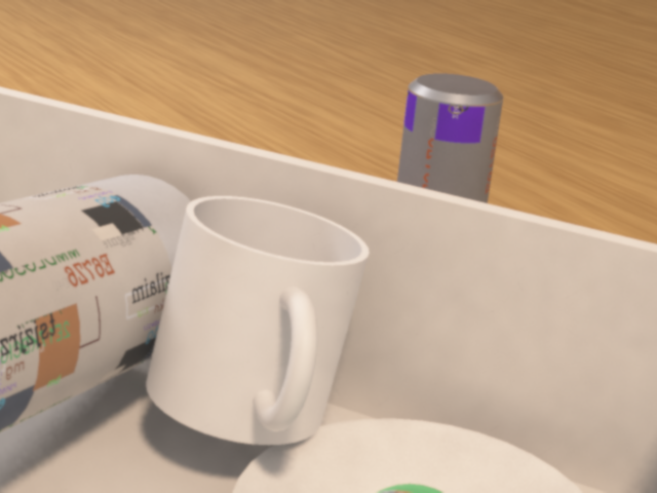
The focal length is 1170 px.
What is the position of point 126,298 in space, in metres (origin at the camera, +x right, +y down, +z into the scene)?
(-0.084, 0.022, 0.489)

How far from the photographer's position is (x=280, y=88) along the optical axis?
3.670 feet

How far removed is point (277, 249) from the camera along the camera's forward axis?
1.759 feet

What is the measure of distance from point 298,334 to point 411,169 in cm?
23.4

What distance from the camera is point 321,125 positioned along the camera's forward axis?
3.341ft

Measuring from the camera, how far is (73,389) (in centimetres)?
47.8

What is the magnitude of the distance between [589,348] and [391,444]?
0.096m

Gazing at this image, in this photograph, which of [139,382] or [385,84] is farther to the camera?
[385,84]

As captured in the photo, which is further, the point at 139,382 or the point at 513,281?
the point at 139,382

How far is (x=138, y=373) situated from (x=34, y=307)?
0.154 metres

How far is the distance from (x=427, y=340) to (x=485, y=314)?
3.2cm

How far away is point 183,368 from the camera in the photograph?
481 millimetres

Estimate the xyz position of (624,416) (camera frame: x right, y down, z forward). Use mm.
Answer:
(129, 74, 508)

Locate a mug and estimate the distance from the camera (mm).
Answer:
(249, 319), 465 mm

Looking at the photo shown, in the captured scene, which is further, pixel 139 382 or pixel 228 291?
pixel 139 382

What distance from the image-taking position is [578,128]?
1.084 metres

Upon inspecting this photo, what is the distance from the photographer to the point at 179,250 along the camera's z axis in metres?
0.487

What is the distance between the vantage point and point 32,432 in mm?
527
